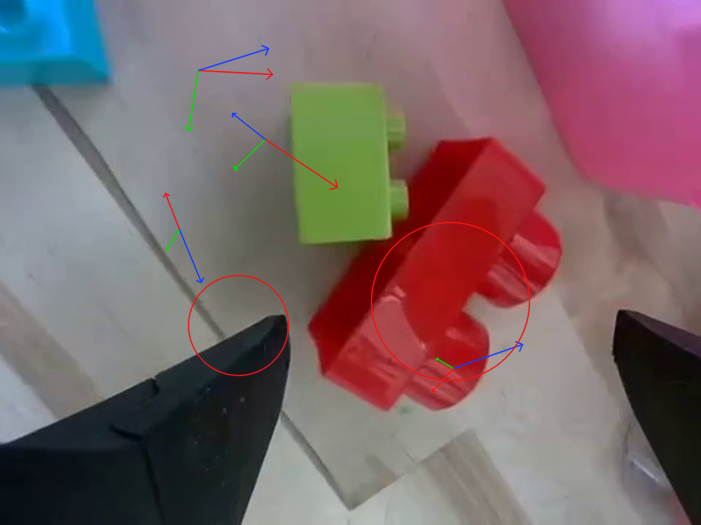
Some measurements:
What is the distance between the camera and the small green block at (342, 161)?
98 mm.

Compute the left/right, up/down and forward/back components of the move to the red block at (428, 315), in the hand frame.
Left 8 mm; up 7 mm; back 2 mm.

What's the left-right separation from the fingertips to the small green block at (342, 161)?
Left 26 mm.

